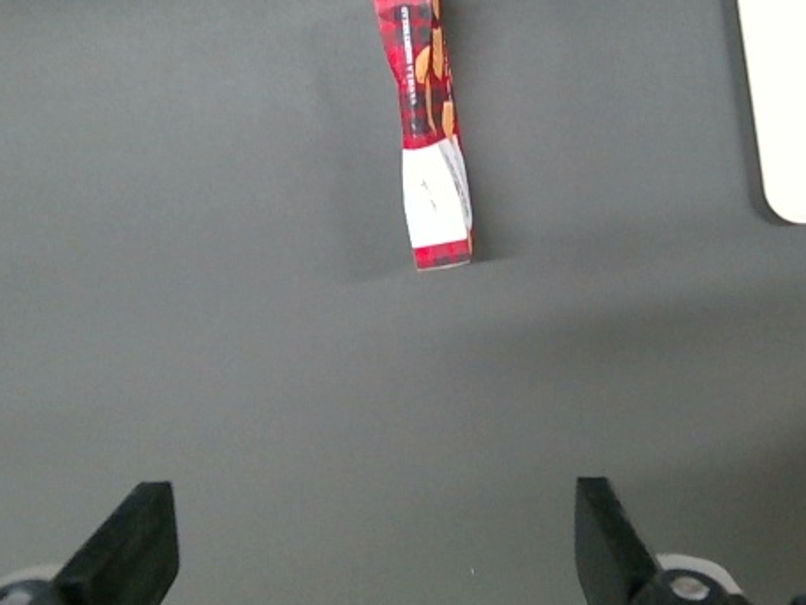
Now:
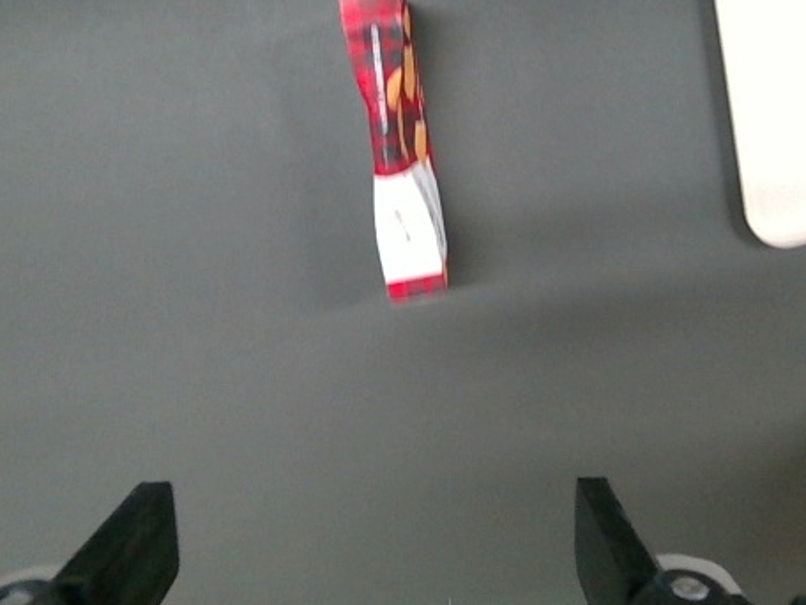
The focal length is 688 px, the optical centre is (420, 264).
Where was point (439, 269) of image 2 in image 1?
[463, 237]
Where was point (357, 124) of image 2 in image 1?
[389, 101]
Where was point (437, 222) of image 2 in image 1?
[462, 193]
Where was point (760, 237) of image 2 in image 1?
[780, 215]
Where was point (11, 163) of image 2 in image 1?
[68, 138]
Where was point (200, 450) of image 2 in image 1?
[236, 413]
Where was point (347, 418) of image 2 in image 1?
[375, 385]
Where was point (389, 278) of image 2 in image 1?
[416, 244]
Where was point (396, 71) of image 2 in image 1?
[425, 49]
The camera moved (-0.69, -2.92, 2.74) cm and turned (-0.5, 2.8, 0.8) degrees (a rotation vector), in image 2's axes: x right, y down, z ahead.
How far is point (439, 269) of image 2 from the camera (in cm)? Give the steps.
Same point in image 1: (463, 237)
Lens distortion: small
Without the rotation = (463, 237) rotated by (0.5, -2.8, -0.8) degrees = (429, 231)
Disparity in y = 231 - 269 = -38 px
Pixels from centre = 231 - 264 = -33 px
Depth = (focal length * move down - pixels from centre * move ahead) / disparity = (688 * (-2.92) - (-33) * 2.74) / (-38) = (-2008.96 - (-90.42)) / (-38) = -1918.54 / (-38) = 50.5 cm
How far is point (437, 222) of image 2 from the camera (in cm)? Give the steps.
Same point in image 1: (462, 193)
Lens distortion: small
Without the rotation = (462, 193) rotated by (0.5, -2.8, -0.8) degrees = (427, 187)
Disparity in y = 187 - 222 = -35 px
Pixels from centre = 187 - 264 = -77 px
Depth = (focal length * move down - pixels from centre * move ahead) / disparity = (688 * (-2.92) - (-77) * 2.74) / (-35) = (-2008.96 - (-210.98)) / (-35) = -1797.98 / (-35) = 51.4 cm
